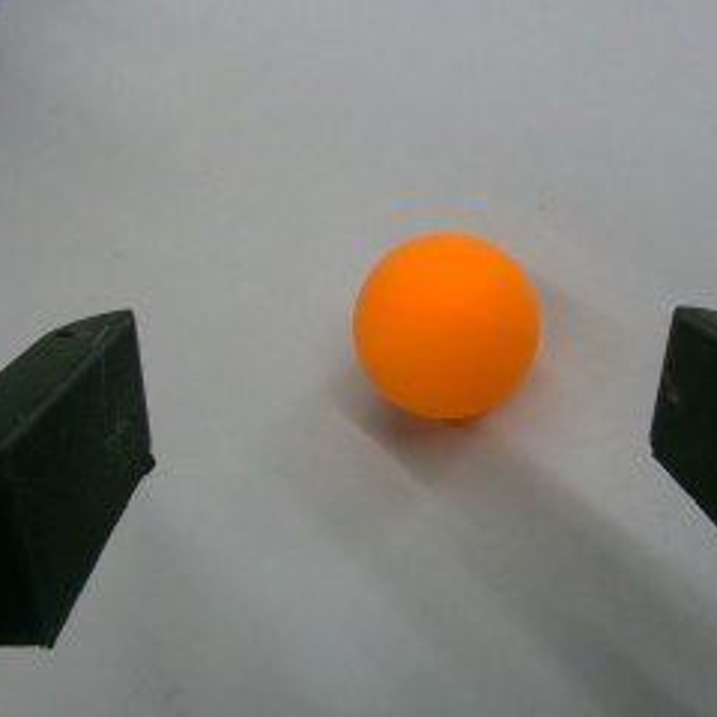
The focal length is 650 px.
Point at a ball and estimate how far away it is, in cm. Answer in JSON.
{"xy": [446, 327], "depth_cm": 12.7}
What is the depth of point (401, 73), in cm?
22.0
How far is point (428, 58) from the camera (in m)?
0.221
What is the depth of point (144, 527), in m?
0.155
